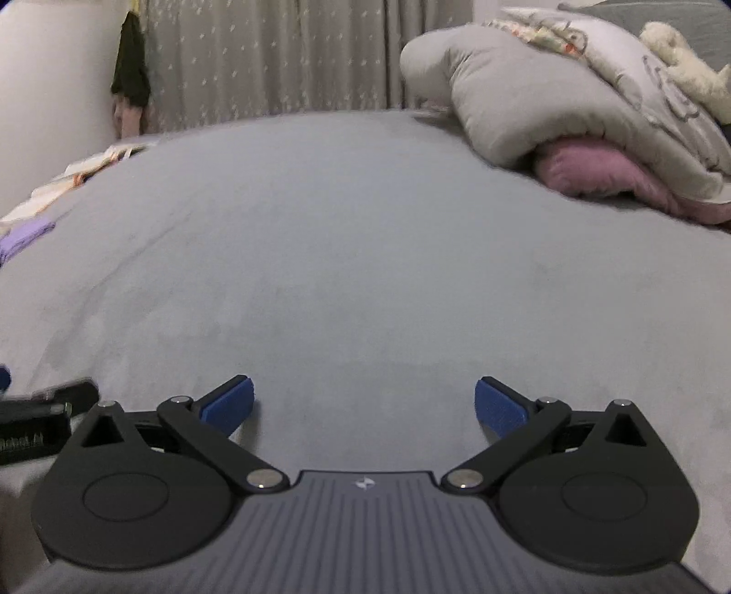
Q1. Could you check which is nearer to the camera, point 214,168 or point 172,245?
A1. Point 172,245 is the nearer one.

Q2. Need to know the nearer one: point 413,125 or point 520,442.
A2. The nearer one is point 520,442.

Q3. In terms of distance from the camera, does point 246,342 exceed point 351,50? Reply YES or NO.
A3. NO

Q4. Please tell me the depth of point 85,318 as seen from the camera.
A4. Depth: 8.0 in.

